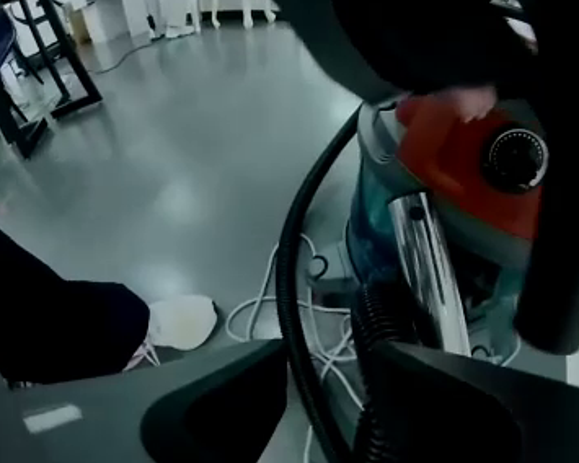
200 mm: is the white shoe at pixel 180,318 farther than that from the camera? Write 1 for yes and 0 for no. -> 1
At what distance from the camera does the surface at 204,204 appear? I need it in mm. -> Approximately 645 mm.
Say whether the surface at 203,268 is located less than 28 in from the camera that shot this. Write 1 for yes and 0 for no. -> 1
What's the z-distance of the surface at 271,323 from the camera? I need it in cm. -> Approximately 45.8 cm.
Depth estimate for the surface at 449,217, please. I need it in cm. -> Approximately 16.0 cm.
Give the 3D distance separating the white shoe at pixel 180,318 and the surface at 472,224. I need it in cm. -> Approximately 48.5 cm.
